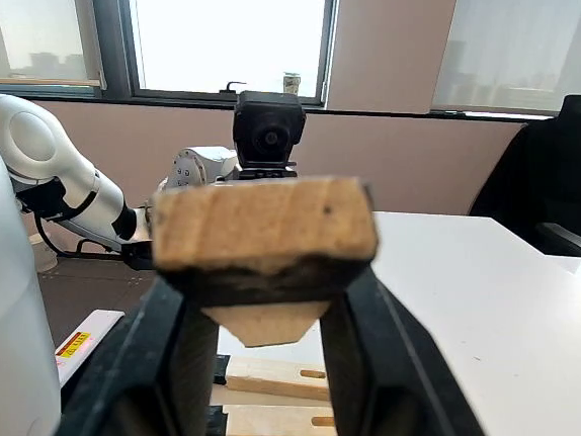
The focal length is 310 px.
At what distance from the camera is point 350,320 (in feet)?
0.215

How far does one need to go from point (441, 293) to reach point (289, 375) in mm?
330

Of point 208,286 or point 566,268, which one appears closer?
point 208,286

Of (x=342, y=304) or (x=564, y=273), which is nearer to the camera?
(x=342, y=304)

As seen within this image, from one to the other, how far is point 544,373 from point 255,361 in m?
0.368

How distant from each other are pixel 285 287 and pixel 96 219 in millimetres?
365

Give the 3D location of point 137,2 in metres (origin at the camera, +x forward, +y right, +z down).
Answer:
(1.328, -0.658, -0.925)

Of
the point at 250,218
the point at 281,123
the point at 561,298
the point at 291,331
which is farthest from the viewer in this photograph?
the point at 561,298

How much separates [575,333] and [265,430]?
0.482m

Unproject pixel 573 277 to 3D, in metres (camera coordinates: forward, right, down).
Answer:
(0.604, 0.546, 0.116)

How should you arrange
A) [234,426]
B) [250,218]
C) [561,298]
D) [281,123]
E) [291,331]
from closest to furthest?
[250,218] < [291,331] < [281,123] < [234,426] < [561,298]

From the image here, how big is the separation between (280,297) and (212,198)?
0.087 ft

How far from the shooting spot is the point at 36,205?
31.5 centimetres

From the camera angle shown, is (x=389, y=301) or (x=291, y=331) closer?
(x=389, y=301)

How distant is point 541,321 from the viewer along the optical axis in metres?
0.486

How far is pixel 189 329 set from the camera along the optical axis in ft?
0.218

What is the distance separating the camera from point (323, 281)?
0.061 meters

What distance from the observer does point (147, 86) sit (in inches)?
57.57

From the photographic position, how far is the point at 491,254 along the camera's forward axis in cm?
67.5

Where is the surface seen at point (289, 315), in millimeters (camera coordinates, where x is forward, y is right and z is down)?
(79, 0, 25)

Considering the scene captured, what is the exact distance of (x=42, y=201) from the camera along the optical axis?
12.30 inches

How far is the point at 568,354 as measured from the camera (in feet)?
1.393

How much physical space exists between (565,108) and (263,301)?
61.59 inches
